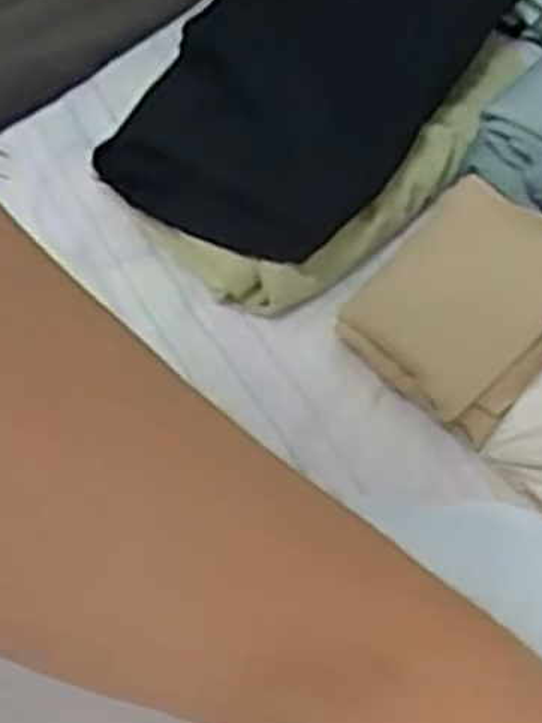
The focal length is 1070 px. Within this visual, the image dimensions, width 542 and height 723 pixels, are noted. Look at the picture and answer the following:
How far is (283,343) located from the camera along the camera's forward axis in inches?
22.46

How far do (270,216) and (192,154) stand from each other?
51mm

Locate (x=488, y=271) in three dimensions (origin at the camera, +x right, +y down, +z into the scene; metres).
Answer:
(0.107, -0.044, 0.524)

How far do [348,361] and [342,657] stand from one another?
0.944 feet

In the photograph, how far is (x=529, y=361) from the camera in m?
0.509

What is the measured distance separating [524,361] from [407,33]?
0.600 feet

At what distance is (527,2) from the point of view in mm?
633

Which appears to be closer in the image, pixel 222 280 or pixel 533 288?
pixel 533 288

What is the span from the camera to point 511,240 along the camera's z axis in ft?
1.730

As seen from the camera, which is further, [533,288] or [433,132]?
[433,132]

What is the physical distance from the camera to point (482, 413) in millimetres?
510

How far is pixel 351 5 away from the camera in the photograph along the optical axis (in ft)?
1.894

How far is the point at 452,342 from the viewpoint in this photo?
20.35 inches

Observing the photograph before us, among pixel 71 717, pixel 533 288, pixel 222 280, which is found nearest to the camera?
pixel 71 717

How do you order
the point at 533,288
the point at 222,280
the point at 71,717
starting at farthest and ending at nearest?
1. the point at 222,280
2. the point at 533,288
3. the point at 71,717

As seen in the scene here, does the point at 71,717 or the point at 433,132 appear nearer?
the point at 71,717

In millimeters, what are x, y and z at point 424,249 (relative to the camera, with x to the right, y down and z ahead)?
(78, -56, 543)

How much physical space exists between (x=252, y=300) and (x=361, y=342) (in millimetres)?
67

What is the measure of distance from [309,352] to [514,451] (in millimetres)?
126

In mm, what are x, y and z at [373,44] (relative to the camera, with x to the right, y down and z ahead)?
(54, -162, 568)

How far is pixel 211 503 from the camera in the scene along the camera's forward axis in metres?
0.267

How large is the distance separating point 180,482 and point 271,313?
31.6 cm

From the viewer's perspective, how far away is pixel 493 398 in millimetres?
507
